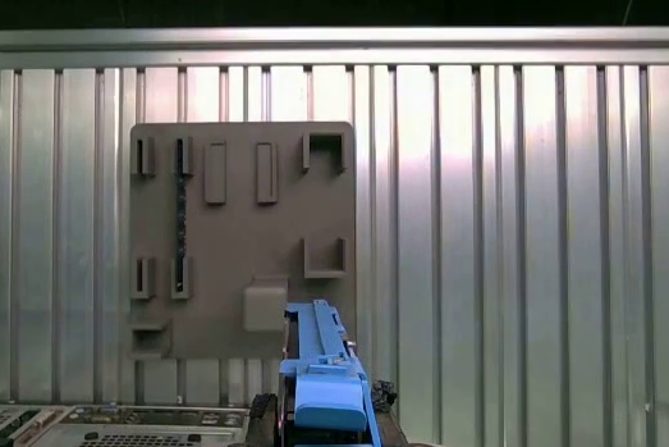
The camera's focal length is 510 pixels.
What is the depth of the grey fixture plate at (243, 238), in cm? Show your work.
Physical size ~ 21.6 cm
Opposite edges: (243, 122), (243, 357)
Apparent size = 357 - 122 = 235 px
Distance from the camera = focal length * physical size / apparent size = 510 * 21.6 / 235 = 46.9 cm
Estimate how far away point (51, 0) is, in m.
1.284
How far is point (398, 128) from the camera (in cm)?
47.4
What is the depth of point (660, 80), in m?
0.474
